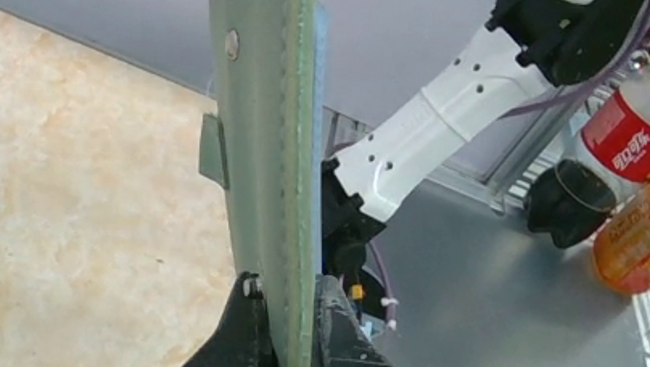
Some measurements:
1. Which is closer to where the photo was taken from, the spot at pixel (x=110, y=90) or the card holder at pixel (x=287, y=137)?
It looks like the card holder at pixel (x=287, y=137) is nearer.
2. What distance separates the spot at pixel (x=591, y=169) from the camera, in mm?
913 millimeters, roughly.
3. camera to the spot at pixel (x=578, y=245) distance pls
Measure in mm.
Its depth is about 1009 millimeters.
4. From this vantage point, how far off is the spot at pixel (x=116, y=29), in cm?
Around 92.8 centimeters.
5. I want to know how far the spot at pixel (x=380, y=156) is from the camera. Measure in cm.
About 62.1 centimeters.
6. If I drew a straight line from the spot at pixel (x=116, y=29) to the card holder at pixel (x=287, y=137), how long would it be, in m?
Around 0.890 meters, point to point.
